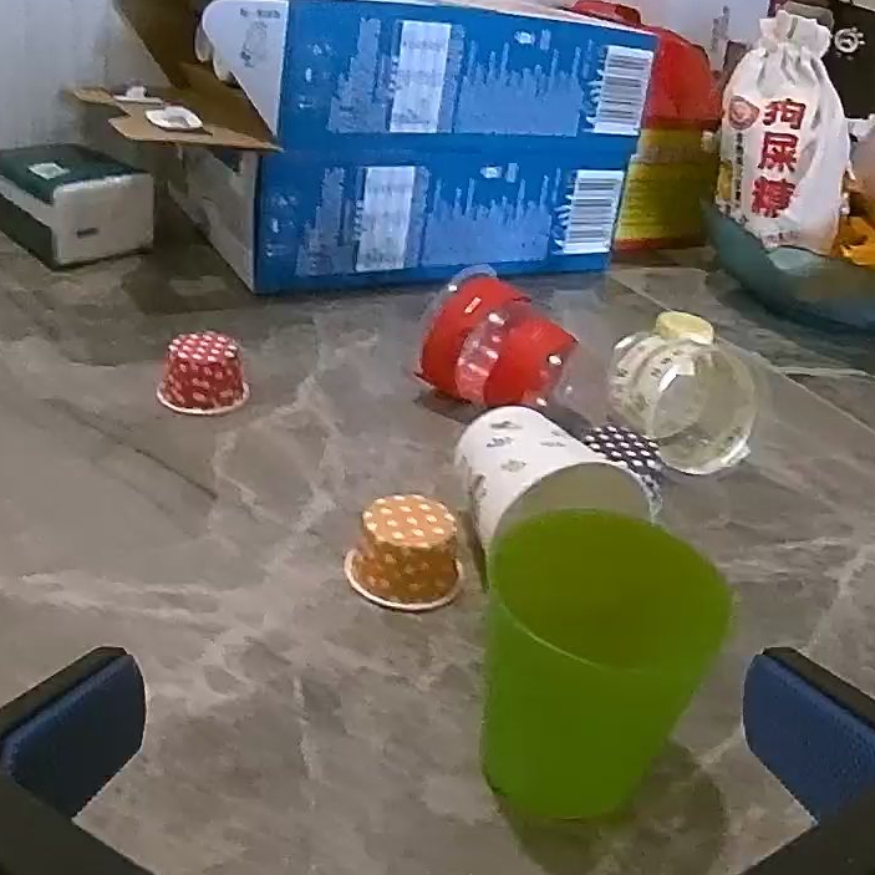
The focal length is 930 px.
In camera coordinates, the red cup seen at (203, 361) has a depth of 47 cm.
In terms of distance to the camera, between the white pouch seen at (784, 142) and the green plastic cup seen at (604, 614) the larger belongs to the white pouch.
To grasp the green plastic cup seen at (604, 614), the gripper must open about 6 cm.
